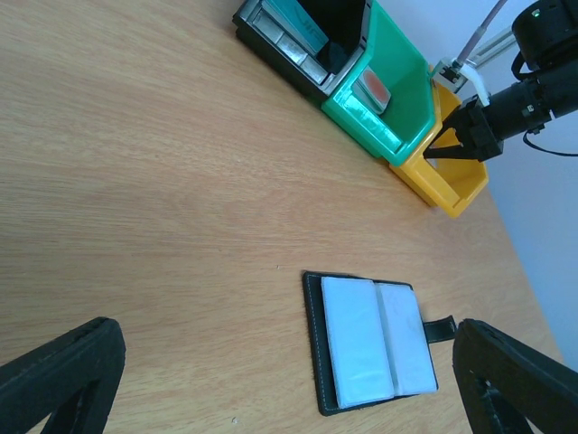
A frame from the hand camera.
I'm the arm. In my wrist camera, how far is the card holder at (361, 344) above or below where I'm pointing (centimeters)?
Nudge it 14.5 centimetres down.

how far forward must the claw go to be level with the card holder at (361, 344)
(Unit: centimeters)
Roughly 13.9 centimetres.

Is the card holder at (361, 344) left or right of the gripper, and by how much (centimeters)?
For the card holder at (361, 344): 5.8 centimetres to the right.

